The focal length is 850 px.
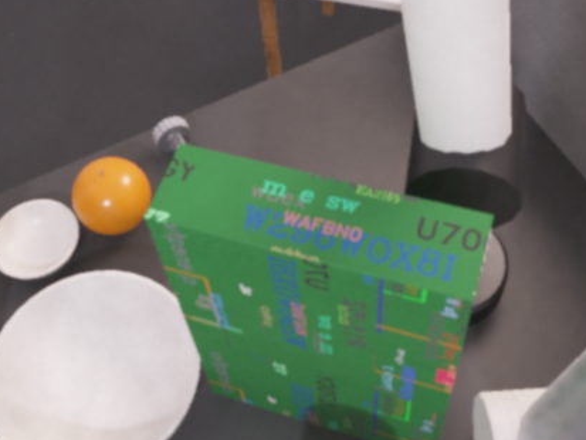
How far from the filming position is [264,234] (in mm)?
486

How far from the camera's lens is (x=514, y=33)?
0.839m

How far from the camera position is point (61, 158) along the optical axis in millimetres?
1874

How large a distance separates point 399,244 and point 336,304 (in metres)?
0.061

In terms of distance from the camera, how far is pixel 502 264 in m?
0.752

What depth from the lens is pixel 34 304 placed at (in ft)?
2.400

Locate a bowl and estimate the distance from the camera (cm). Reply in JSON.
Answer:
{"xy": [34, 239], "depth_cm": 83.4}

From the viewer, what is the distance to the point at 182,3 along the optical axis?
210.9 cm

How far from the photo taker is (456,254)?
47.2 cm

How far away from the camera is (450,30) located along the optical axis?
48.1cm

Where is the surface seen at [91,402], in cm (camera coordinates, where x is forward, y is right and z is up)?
(74.0, -17.5, -15.8)

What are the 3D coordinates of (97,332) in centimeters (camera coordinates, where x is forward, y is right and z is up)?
(76.5, -17.7, -10.2)

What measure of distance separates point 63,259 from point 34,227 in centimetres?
6.7
